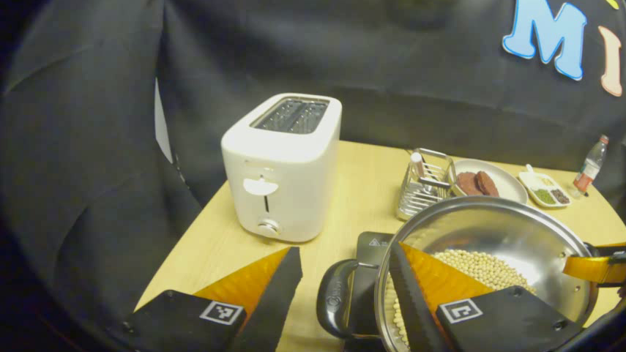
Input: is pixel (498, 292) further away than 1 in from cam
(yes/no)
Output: Yes.
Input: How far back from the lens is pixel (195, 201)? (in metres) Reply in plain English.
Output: The camera sees pixel (195, 201) at a depth of 0.865 m.
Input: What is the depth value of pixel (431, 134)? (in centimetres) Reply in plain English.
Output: The depth of pixel (431, 134) is 57.2 cm.
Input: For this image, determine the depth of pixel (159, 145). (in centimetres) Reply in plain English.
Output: The z-distance from the camera to pixel (159, 145) is 63.5 cm.
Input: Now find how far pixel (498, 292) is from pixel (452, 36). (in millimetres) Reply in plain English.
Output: The vector from pixel (452, 36) to pixel (498, 292) has a length of 592 mm.
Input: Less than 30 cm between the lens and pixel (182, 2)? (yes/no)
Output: No.
